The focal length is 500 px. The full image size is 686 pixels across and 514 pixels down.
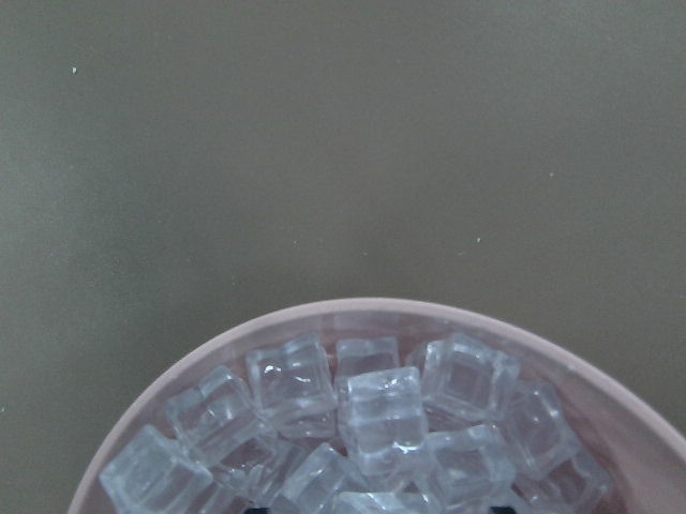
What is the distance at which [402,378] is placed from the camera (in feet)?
0.534

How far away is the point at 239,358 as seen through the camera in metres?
0.161

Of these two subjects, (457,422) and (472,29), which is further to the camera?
(472,29)

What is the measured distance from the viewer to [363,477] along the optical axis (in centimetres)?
16.5

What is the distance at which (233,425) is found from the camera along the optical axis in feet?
0.551

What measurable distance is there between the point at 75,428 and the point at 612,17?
33.9cm

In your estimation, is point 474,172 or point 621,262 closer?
point 621,262

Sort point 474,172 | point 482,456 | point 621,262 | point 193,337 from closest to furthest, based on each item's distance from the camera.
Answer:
point 482,456 → point 621,262 → point 474,172 → point 193,337

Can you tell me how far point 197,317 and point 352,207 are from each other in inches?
3.90

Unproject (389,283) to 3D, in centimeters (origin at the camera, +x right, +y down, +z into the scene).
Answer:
(2.2, 1.1, 23.6)

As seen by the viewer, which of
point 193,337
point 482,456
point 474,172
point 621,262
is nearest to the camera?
point 482,456

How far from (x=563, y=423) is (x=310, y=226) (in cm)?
14.3

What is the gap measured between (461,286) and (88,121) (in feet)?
0.770

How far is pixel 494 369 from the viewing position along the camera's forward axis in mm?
160

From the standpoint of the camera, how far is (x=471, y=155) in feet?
0.764

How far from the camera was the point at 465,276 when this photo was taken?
227 millimetres

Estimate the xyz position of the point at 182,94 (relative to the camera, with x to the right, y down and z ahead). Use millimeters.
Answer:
(-90, -93, 279)

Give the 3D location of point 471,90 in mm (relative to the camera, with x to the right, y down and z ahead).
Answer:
(60, -80, 236)

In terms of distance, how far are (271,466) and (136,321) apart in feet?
0.442

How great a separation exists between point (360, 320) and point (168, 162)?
17.4cm

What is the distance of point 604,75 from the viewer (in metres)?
0.222

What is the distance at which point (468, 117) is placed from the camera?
235 millimetres
